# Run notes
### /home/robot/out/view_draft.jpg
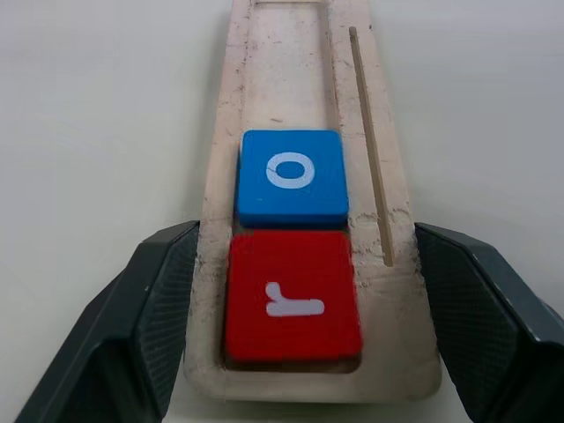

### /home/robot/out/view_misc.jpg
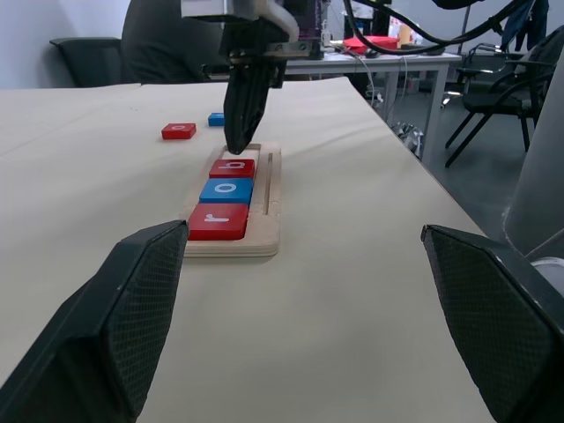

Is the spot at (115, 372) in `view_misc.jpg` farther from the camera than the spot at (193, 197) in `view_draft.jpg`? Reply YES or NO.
NO
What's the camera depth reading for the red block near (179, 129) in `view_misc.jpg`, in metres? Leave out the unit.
0.359
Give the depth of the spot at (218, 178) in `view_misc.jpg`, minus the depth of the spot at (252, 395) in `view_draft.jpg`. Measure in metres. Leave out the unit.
0.171
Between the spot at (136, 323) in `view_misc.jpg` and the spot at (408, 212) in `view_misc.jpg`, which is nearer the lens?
spot at (136, 323) in `view_misc.jpg`
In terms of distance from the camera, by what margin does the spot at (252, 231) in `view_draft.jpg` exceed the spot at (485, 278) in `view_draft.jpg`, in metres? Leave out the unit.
0.033
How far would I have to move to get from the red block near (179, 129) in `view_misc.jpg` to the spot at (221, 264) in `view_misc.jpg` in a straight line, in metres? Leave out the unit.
0.226
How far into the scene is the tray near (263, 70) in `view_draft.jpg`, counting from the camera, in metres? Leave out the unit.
0.140
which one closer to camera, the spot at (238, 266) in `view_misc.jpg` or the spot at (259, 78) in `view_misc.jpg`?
spot at (238, 266) in `view_misc.jpg`
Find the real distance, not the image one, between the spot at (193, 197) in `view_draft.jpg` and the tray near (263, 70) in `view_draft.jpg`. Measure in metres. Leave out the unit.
0.061
